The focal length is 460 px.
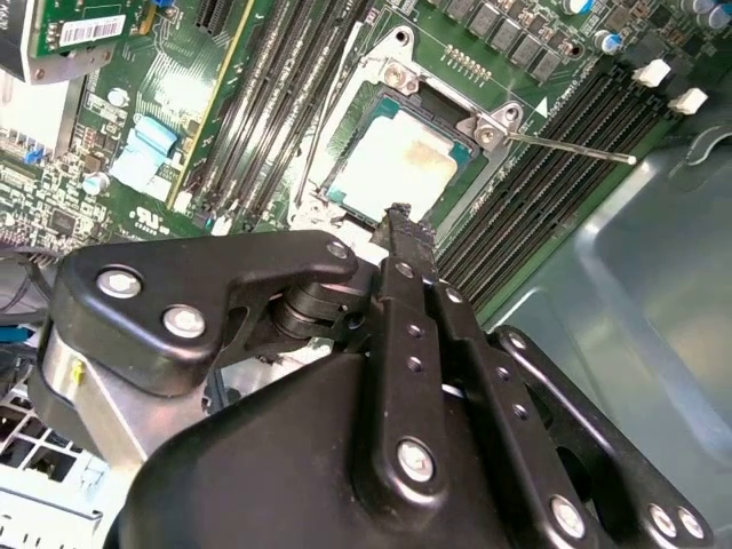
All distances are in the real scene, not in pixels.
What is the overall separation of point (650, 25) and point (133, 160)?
0.729 feet

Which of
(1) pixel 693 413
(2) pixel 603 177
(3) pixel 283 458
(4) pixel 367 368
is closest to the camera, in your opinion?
(3) pixel 283 458

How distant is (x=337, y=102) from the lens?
191 millimetres

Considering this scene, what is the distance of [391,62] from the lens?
0.178 meters

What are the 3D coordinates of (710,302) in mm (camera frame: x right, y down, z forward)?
(114, 10, 148)

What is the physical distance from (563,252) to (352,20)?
0.470 ft

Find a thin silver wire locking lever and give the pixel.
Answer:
(571, 146)

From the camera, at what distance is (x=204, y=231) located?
231 millimetres

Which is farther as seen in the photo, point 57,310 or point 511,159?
point 511,159

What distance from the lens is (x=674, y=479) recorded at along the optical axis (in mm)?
130

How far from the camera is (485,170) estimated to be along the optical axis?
0.673 ft

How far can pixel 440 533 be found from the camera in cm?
6.1

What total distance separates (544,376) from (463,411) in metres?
0.031

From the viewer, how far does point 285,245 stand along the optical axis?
0.345 feet

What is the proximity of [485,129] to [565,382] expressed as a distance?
11.8cm

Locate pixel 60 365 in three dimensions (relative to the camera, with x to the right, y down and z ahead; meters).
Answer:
(-0.049, 0.015, 0.072)

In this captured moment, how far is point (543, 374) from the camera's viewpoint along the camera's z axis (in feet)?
0.358

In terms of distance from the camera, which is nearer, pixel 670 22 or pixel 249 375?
pixel 670 22
